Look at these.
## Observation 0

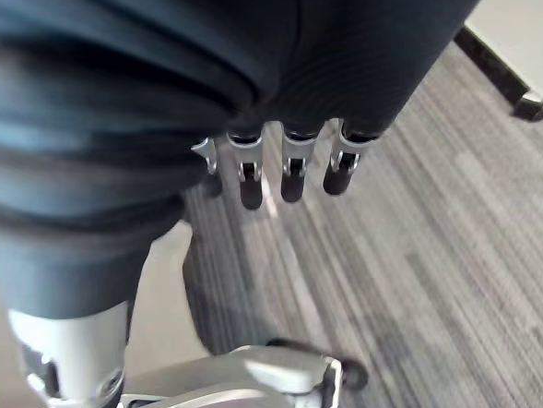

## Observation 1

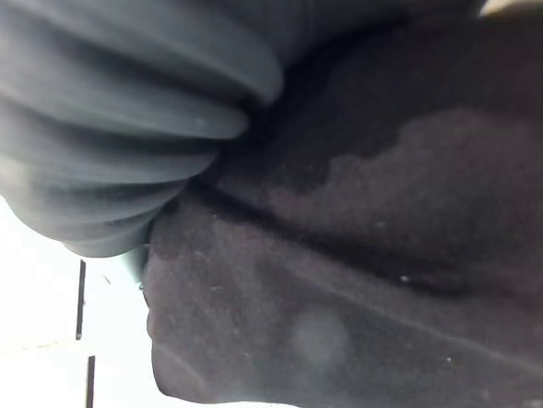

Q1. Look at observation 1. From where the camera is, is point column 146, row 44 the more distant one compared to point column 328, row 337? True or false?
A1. False.

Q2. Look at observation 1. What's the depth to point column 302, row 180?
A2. 2.6 inches.

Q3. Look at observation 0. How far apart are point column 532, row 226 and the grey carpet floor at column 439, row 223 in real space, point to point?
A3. 6.4 inches.

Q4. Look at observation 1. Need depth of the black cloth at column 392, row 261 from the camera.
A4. 2.4 inches.

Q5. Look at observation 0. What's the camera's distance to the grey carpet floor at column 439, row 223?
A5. 22.5 inches.

